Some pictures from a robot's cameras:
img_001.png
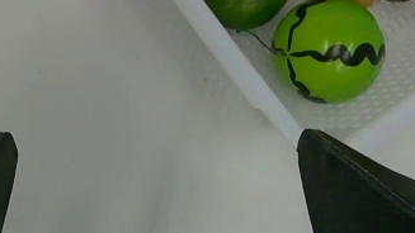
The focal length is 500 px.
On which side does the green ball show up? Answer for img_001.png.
right

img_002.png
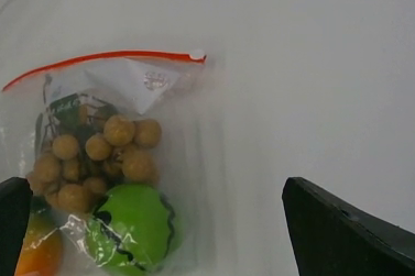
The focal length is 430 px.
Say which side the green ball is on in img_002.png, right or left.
left

